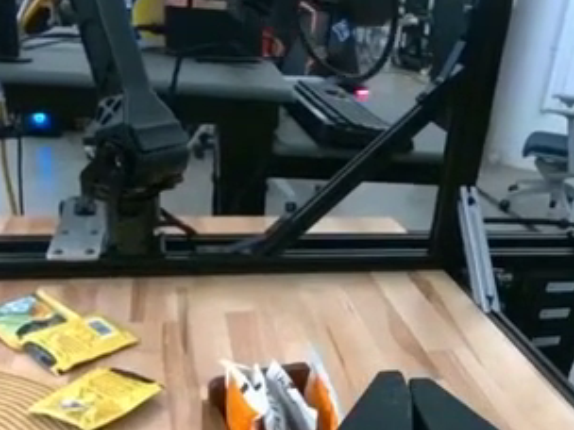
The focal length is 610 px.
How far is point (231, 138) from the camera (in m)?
0.962
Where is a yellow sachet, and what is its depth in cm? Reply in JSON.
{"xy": [85, 338], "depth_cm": 52.6}
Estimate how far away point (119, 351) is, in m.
0.522
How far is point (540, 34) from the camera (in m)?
3.838
